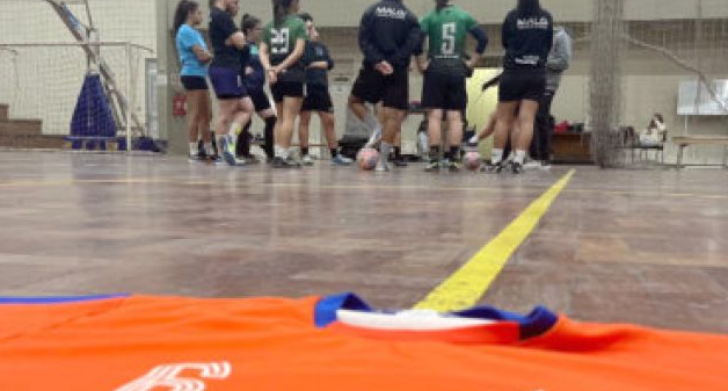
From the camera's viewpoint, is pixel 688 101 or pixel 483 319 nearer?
pixel 483 319

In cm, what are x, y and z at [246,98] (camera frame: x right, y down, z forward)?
(-144, -119, 811)

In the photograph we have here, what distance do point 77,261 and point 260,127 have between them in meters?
15.7

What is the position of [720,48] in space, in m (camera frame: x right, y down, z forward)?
(7.76, -3.20, 14.51)

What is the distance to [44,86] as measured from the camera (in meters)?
16.2

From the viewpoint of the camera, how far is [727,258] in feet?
6.66

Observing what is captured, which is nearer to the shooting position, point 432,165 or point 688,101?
point 432,165

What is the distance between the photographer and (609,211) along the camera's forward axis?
11.2 feet

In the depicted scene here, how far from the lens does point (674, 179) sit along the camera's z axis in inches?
276

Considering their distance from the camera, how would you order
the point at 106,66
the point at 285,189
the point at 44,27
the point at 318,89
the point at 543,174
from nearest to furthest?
the point at 285,189
the point at 543,174
the point at 318,89
the point at 106,66
the point at 44,27

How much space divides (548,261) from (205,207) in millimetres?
2022

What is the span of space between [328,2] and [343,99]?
2.29 metres

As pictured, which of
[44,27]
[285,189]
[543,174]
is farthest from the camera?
[44,27]

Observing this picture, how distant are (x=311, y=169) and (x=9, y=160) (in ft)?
14.8

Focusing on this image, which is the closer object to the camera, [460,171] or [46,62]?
[460,171]

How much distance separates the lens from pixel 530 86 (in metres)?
7.07

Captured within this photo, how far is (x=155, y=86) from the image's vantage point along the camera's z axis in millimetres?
16862

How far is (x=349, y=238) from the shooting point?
2.36 m

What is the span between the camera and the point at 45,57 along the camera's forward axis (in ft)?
53.7

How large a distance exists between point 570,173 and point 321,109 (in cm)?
320

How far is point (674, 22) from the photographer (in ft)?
47.6

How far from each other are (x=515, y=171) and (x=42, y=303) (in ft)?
21.2

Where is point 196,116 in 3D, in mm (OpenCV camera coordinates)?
(-2168, -1020, 8604)
